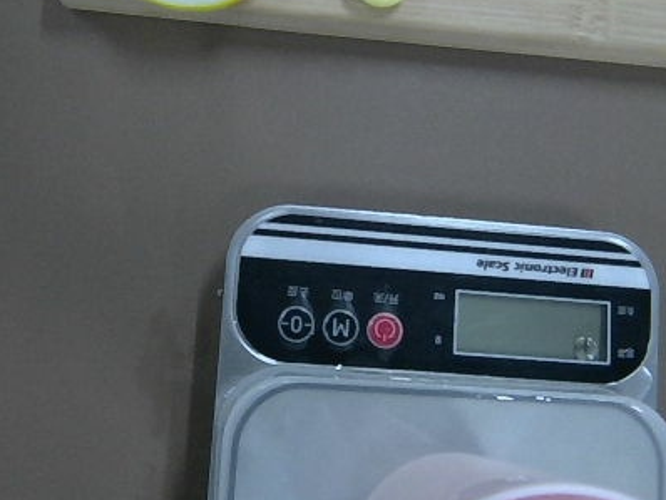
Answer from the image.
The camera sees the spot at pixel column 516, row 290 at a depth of 26.3 centimeters.
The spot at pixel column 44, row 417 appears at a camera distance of 25.6 centimeters.
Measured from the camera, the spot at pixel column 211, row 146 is 27.2 centimeters away.
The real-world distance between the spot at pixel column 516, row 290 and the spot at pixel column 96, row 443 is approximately 15.0 centimeters.
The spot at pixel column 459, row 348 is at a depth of 25.8 centimeters.
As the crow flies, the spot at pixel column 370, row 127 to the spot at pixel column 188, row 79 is 6.7 centimeters.
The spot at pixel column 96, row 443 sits 25.8 centimeters from the camera.
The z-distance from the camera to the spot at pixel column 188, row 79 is 27.3 centimeters.
